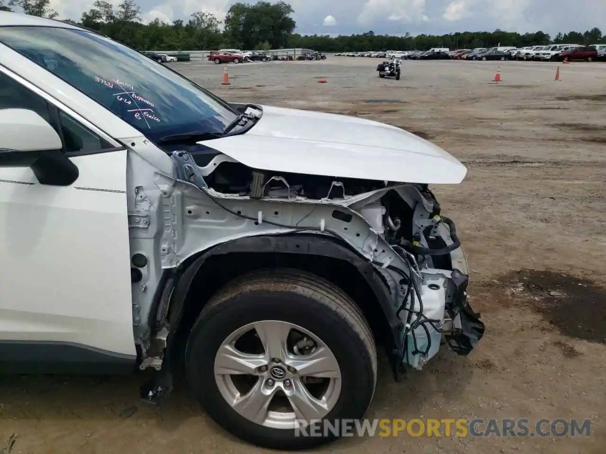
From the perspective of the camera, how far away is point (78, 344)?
7.75 feet

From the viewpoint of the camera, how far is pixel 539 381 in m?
3.06

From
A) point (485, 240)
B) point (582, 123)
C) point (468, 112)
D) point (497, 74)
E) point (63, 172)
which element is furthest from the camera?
point (497, 74)

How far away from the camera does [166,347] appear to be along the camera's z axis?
2430 mm

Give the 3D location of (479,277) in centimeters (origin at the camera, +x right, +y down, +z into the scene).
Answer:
(149, 43, 436)

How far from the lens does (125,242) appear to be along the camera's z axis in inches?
86.7

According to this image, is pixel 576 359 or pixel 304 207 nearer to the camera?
pixel 304 207

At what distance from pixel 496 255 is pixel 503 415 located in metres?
2.25

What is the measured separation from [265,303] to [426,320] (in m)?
0.80

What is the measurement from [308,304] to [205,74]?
35237 mm

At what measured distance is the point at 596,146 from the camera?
9297 millimetres

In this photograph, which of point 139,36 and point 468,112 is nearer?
point 468,112

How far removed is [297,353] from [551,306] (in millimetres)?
2423

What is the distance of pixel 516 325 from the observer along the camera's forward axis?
3.67 metres

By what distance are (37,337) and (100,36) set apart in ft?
6.59

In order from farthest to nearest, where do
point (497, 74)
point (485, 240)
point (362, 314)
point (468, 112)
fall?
point (497, 74) → point (468, 112) → point (485, 240) → point (362, 314)

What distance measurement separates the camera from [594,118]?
12617 millimetres

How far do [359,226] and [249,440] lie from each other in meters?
1.17

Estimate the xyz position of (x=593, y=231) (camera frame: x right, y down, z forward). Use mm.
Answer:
(2965, 46, 5281)

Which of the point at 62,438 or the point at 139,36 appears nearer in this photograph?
the point at 62,438

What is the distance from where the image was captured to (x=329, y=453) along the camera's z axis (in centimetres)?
251

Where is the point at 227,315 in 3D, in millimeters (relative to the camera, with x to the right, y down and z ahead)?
(-335, 397, 2312)

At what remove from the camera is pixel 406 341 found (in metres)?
2.52
